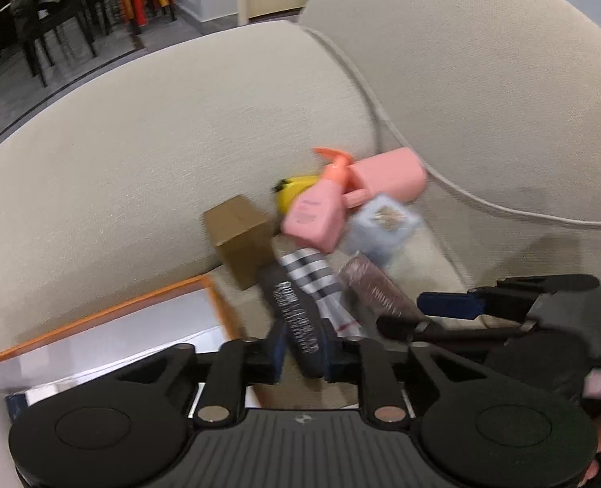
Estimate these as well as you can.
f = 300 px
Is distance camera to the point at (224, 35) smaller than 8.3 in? no
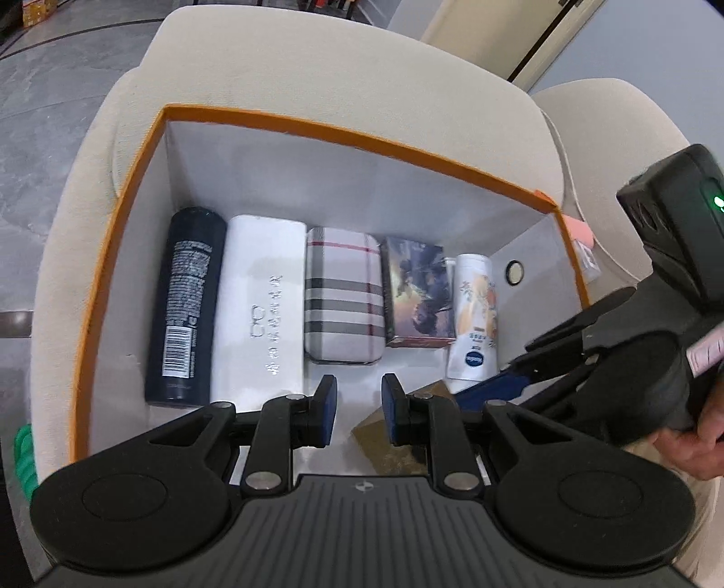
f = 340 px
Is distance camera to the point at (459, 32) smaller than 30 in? no
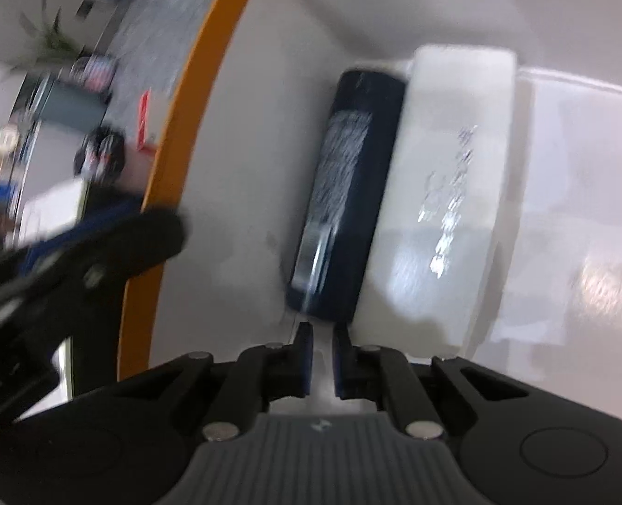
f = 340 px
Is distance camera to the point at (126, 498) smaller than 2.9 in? yes
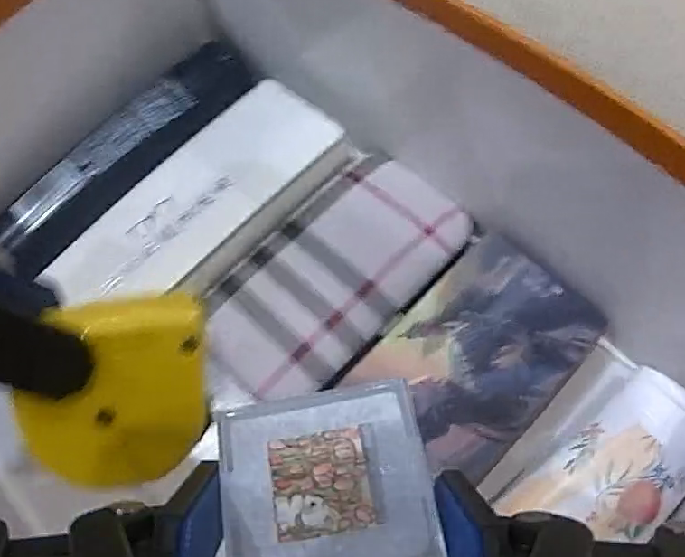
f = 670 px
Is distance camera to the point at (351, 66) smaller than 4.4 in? no
